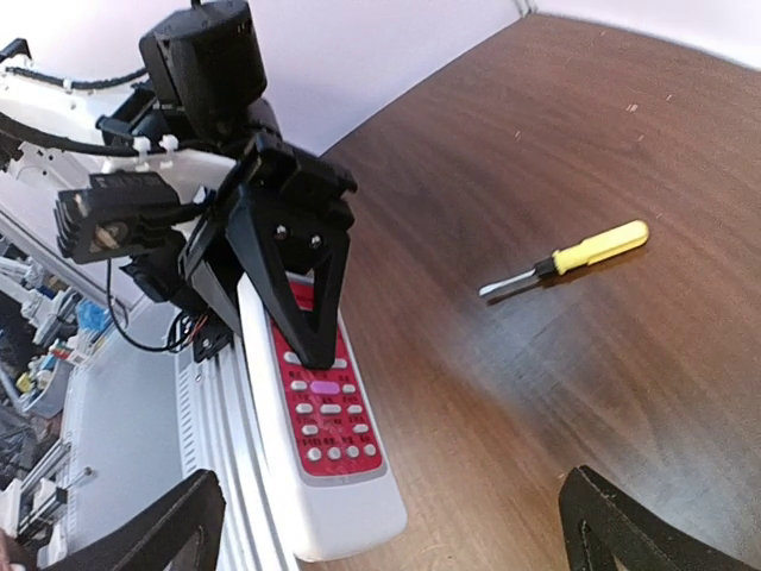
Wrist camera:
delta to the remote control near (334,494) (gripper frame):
20 mm to the left, 37 mm down and 28 mm forward
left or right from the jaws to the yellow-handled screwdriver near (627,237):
right
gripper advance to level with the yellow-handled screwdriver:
206 mm
